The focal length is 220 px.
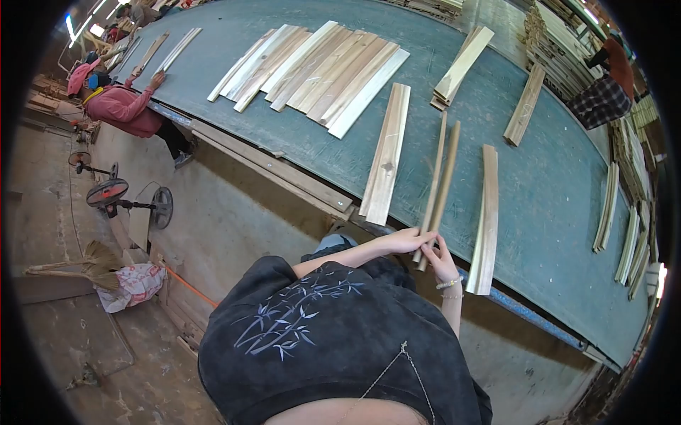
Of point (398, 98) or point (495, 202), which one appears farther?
point (398, 98)

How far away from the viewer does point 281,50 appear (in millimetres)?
627

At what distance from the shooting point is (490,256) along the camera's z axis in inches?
17.59

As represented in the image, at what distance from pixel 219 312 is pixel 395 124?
54.8 centimetres

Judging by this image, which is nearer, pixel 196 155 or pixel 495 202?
pixel 495 202

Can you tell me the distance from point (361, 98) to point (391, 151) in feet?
0.677

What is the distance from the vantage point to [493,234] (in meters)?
0.456

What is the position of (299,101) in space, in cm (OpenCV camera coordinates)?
(-12.8, -35.2, 60.6)

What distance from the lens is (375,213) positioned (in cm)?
48.3

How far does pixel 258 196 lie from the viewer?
143.8cm

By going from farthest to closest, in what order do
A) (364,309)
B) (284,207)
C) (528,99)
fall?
(284,207) > (528,99) > (364,309)

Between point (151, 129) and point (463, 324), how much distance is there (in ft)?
7.966

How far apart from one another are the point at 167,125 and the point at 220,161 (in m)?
0.561

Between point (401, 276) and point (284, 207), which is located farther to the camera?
point (284, 207)

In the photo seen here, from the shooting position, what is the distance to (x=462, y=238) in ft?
1.669

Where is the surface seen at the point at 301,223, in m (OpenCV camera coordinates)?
(-0.242, 0.056, 1.359)

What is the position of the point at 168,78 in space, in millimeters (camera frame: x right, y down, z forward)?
(-969, -767, 744)

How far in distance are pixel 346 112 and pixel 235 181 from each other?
120.7 centimetres

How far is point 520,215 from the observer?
507mm

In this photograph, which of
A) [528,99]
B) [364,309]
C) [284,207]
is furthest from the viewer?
[284,207]

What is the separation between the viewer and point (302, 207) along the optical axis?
136.5 centimetres

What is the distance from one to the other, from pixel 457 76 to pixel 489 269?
0.543 metres

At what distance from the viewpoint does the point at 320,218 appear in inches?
53.03
